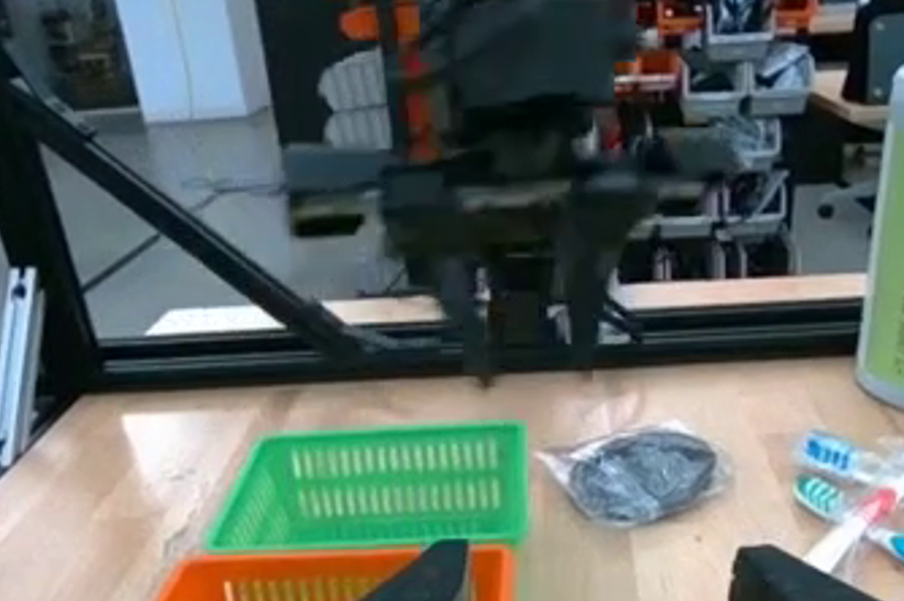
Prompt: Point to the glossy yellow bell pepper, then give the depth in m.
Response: No glossy yellow bell pepper in this image

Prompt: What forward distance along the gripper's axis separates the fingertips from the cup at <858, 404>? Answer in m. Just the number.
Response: Not in view

